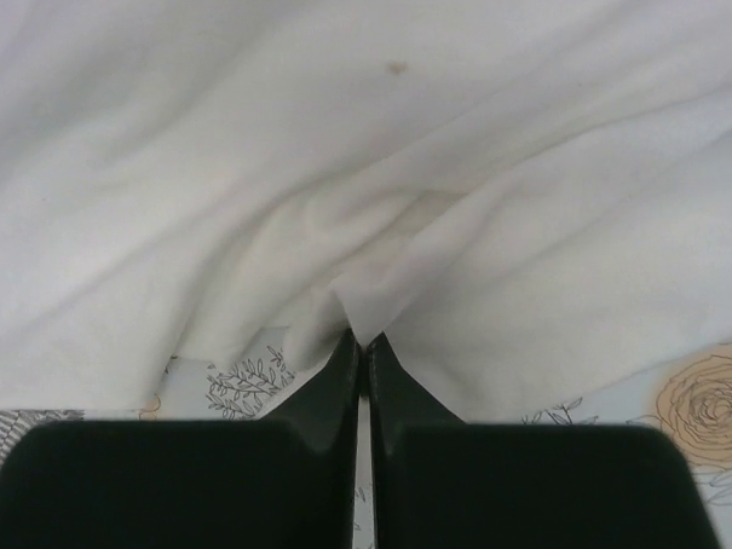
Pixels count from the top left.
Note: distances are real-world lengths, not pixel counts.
1. For the log: distance between the spot at (598, 12) and the spot at (525, 150)?
4.1cm.
2. distance the spot at (305, 308) and the spot at (582, 27)
12.6cm.
3. Find the depth of the spot at (598, 12).
13.2cm.
4. How far does the spot at (97, 282) lie from the point of view of this shot?
18.9cm.
5. Check: the spot at (501, 76) nearer than 30cm to camera? Answer yes or no.
Yes.
6. So how far away from us is the spot at (536, 22) in this picture?
13.6cm.
7. At what distance from the camera does the spot at (305, 308) appear?
17.7cm.
8. distance camera the spot at (582, 27)
13.4cm.
